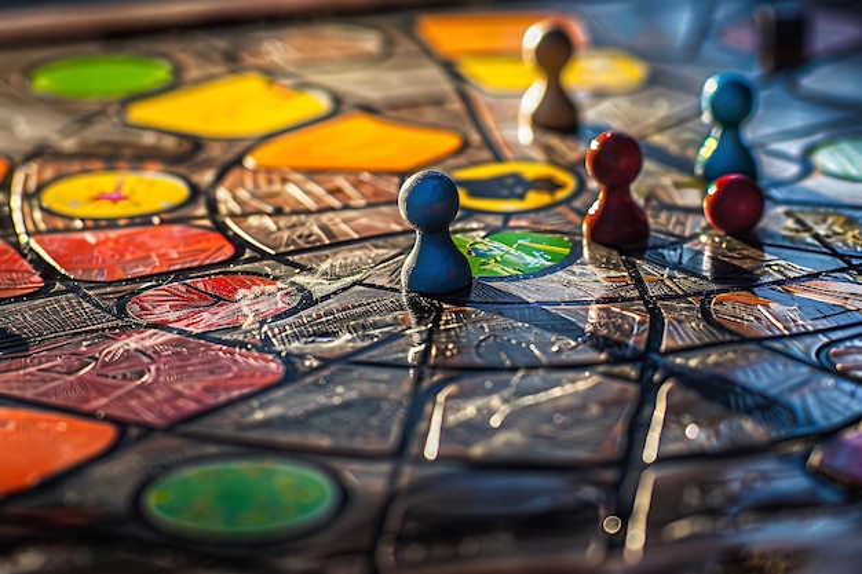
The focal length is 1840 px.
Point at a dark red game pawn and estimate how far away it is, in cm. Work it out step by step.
Location: (616, 193)
Opposite edges: (612, 132), (618, 248)
Apparent size = √((618 - 612)² + (248 - 132)²) = 116 px
Physical size ≈ 2.3 cm
Distance from the camera = focal length × physical size / apparent size = 1840 × 2.3 / 116 = 36.5 cm
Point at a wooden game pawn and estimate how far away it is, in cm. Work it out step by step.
Location: (547, 83)
Opposite edges: (545, 128), (548, 21)
Apparent size = √((548 - 545)² + (128 - 21)²) = 107 px
Physical size ≈ 2.5 cm
Distance from the camera = focal length × physical size / apparent size = 1840 × 2.5 / 107 = 43.0 cm
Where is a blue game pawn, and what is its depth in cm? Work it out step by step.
Location: (433, 236)
Opposite edges: (424, 171), (438, 293)
Apparent size = √((438 - 424)² + (293 - 171)²) = 123 px
Physical size ≈ 2.3 cm
Distance from the camera = focal length × physical size / apparent size = 1840 × 2.3 / 123 = 34.4 cm
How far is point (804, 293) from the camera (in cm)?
34.8
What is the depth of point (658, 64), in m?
0.48
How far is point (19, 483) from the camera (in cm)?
29.7
